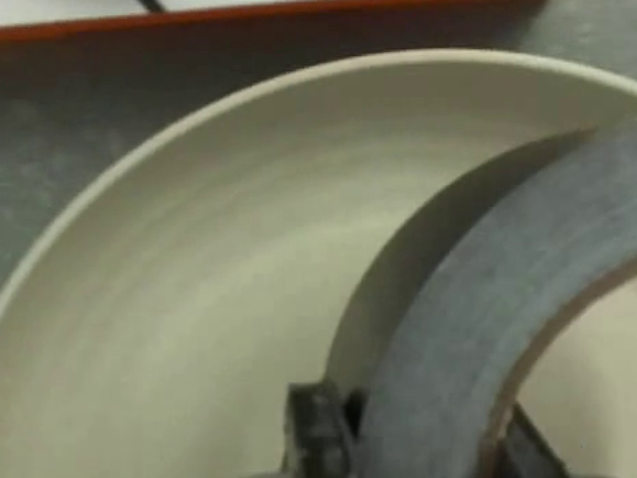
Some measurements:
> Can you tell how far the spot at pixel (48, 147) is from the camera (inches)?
Looks like 10.5 in.
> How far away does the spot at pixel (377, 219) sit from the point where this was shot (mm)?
Depth: 271 mm.
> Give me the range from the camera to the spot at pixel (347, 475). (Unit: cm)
About 13.6 cm from the camera.
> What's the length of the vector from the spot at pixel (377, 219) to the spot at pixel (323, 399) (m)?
The distance is about 0.115 m.
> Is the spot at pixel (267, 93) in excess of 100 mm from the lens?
Yep.
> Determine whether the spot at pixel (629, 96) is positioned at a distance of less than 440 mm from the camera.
Yep.
